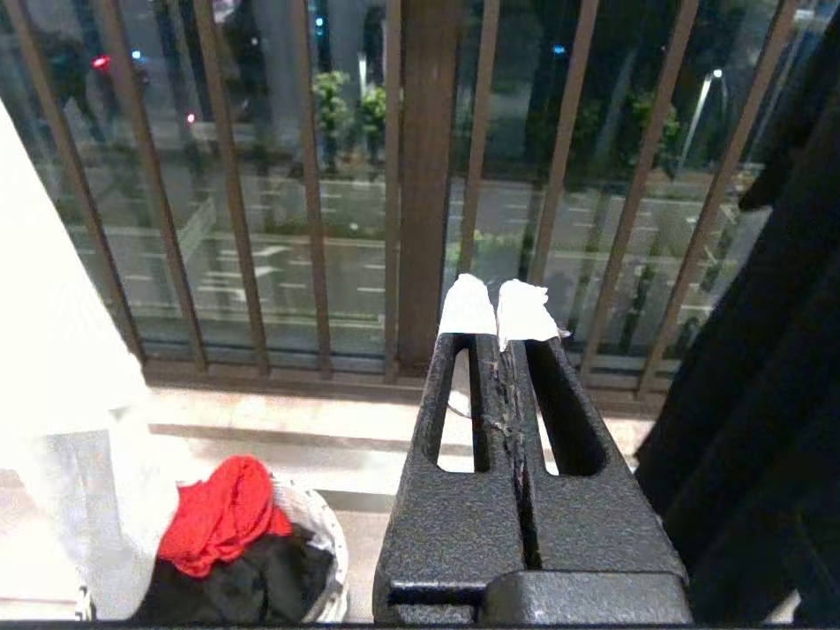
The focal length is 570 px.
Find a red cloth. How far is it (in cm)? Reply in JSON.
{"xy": [228, 514], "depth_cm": 84.5}
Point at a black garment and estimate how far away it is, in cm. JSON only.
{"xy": [259, 589], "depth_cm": 79.6}
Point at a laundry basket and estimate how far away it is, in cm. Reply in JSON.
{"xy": [303, 504], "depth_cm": 86.3}
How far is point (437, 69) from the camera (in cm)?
76.8
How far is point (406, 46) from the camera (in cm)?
75.2
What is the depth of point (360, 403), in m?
1.138
